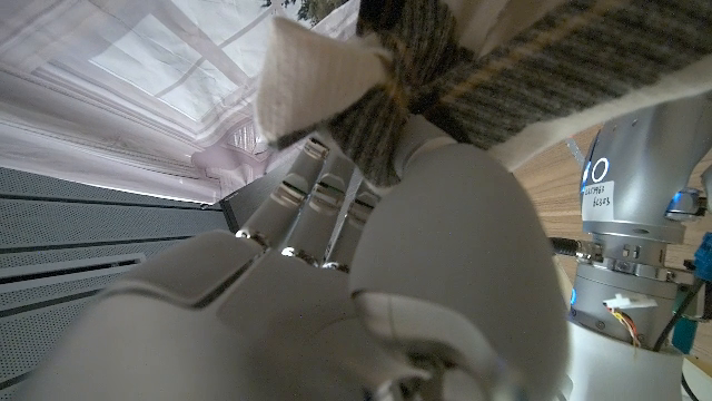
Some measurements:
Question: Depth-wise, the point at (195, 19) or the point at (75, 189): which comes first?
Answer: The point at (195, 19).

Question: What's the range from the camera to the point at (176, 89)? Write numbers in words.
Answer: Four hundred twenty millimetres.

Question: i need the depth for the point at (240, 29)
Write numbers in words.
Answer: Three hundred eighty-eight millimetres.

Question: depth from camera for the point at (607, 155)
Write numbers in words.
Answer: Two hundred eleven millimetres.

